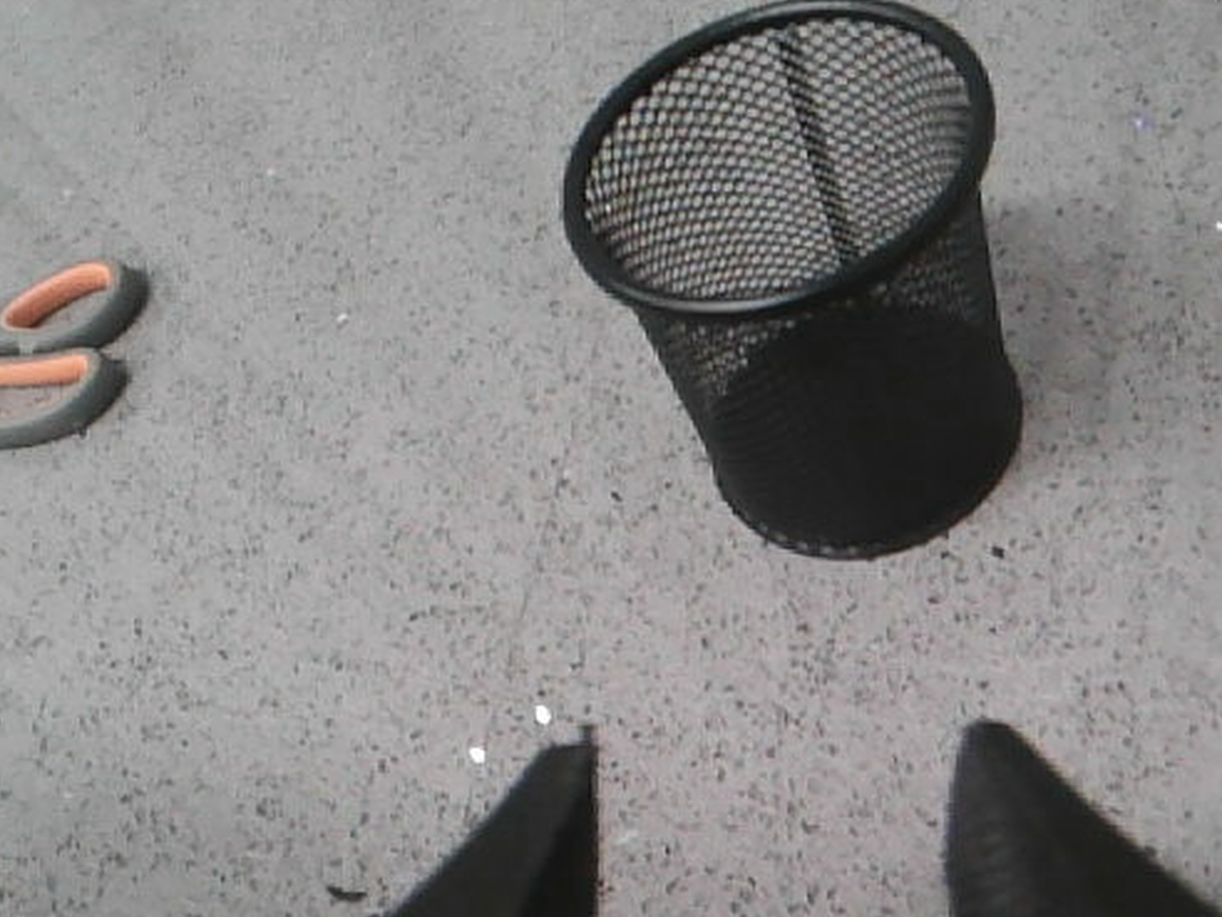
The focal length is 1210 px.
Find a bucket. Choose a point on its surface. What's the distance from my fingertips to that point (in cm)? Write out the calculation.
Where the fingertips would meet: pixel (783, 824), depth ~ 11.7 cm
Bucket: pixel (818, 296), depth ~ 21.8 cm
Forward = object depth - fingertip depth = 21.8 - 11.7 = 10.1 cm
Right of the fingertips ~ 0.7 cm
Down from the fingertips ~ -6.7 cm
Straight-line distance = sqrt(forward**2 + right**2 + down**2) = sqrt(10.1**2 + 0.7**2 + (-6.7)**2) = 12.1 cm
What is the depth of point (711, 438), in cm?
27.7
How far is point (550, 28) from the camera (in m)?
0.460
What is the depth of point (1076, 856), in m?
0.087
